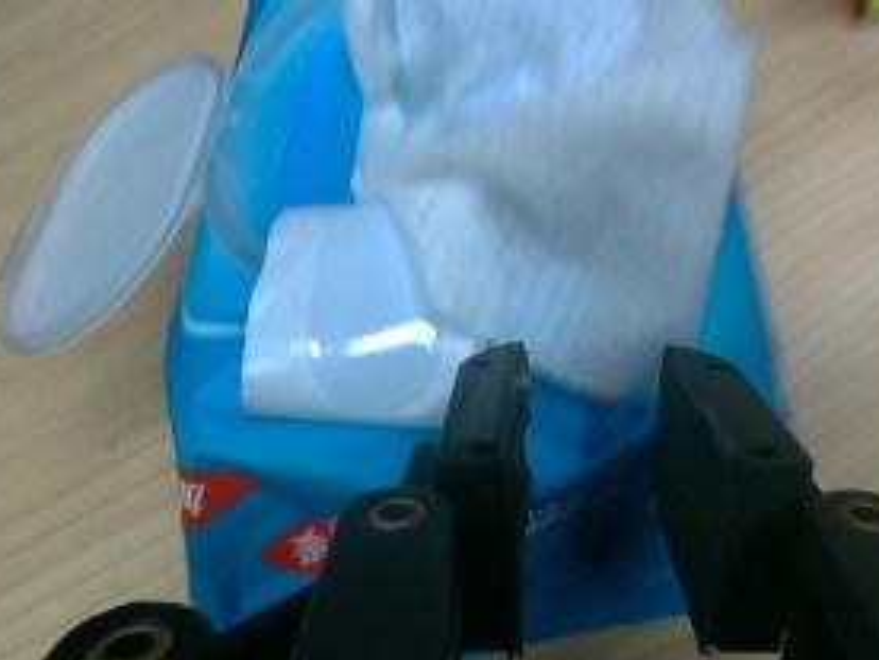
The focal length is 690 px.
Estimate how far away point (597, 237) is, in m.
0.13
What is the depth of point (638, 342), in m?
0.12
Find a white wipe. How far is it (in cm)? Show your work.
Position in the image: (555, 176)
Endpoints: (364, 197), (727, 197)
Apparent size = 727 − 364 = 363 px
Actual size ≈ 6.9 cm
Depth = focal length × actual size ÷ apparent size = 690 × 6.9 ÷ 363 = 13.1 cm
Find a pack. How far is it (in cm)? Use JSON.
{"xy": [316, 463], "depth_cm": 11.9}
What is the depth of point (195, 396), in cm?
12.5
